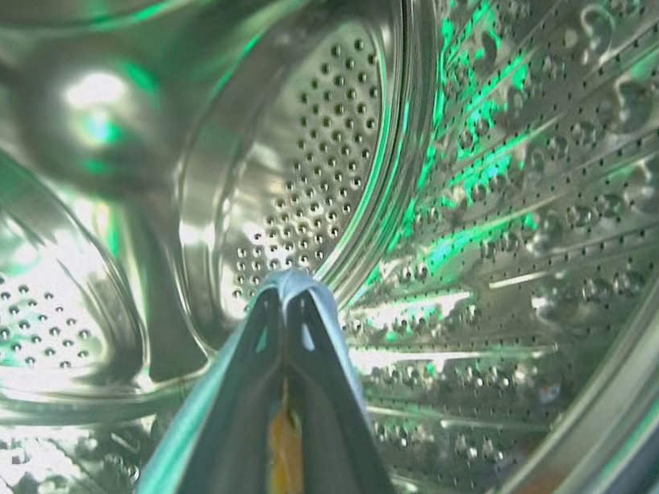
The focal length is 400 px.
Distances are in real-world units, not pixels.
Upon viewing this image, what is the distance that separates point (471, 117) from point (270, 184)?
6.66 inches

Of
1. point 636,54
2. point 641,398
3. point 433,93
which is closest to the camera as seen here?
point 641,398

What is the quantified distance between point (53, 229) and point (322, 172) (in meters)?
0.223

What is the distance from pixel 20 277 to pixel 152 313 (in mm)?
108

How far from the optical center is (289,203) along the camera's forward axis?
0.361 meters

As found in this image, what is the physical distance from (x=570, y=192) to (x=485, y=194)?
2.45 inches

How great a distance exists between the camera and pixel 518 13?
0.818 feet

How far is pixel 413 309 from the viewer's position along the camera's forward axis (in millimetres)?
337

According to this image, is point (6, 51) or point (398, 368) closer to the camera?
point (6, 51)

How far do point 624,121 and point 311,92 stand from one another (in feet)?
0.692

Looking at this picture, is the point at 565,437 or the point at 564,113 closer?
the point at 565,437

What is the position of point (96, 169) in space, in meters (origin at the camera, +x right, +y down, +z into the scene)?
(-0.167, -0.055, 0.267)

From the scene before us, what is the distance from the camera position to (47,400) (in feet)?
1.106

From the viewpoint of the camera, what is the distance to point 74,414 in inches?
13.45

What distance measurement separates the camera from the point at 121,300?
0.326 metres

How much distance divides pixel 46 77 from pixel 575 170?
1.081ft

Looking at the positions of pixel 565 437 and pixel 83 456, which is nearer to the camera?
pixel 565 437

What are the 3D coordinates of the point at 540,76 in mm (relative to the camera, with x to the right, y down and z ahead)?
(130, -106, 250)

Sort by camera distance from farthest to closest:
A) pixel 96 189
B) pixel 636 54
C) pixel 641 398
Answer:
pixel 96 189, pixel 636 54, pixel 641 398

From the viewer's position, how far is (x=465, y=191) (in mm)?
316

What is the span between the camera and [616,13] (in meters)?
0.205

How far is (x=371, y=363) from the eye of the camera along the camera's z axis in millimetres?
338

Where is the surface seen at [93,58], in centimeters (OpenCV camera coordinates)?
(-15.0, -12.0, 23.2)
